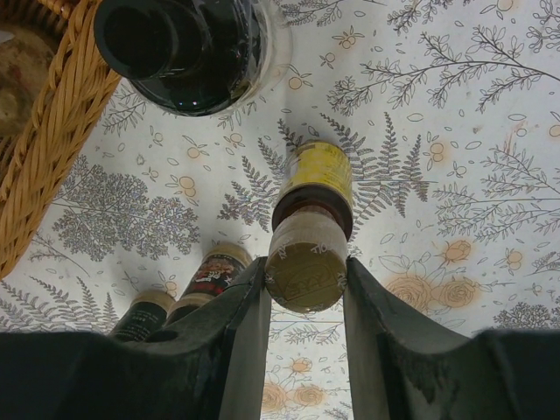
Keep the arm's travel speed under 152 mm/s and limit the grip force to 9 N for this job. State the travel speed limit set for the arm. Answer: The arm's travel speed must stay under 152 mm/s.
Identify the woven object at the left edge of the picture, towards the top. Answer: A brown wicker basket
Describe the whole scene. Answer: A gripper reaches down over a pale surface printed with ferns, leaves and flowers, with a yellow-labelled container between its fingers. A dark bottle with a black cap stands near the top, and small dark containers sit to the lower left. Part of a woven wicker basket shows at the upper left.
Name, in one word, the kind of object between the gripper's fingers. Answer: Bottle
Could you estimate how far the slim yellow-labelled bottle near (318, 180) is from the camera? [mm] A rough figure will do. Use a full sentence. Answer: In camera coordinates, the slim yellow-labelled bottle near (318, 180) has a depth of 172 millimeters.
